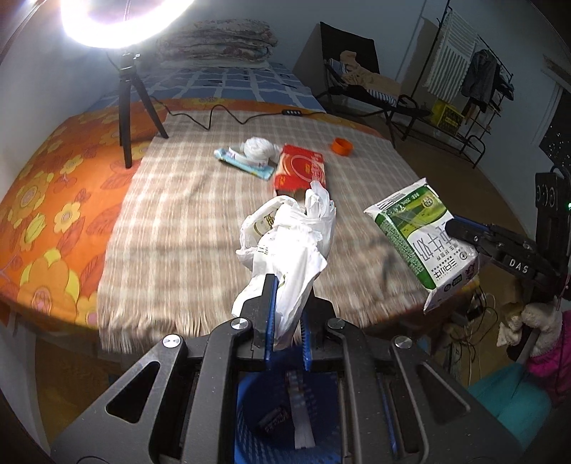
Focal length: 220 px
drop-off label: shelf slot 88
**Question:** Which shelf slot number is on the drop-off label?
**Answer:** Slot 88

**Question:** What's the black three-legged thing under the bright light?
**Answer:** A tripod

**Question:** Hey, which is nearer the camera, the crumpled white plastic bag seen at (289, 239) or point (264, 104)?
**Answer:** I'd say the crumpled white plastic bag seen at (289, 239).

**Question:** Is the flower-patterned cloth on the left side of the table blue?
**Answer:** No, it's orange.

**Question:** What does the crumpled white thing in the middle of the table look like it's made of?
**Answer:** It looks like thin plastic.

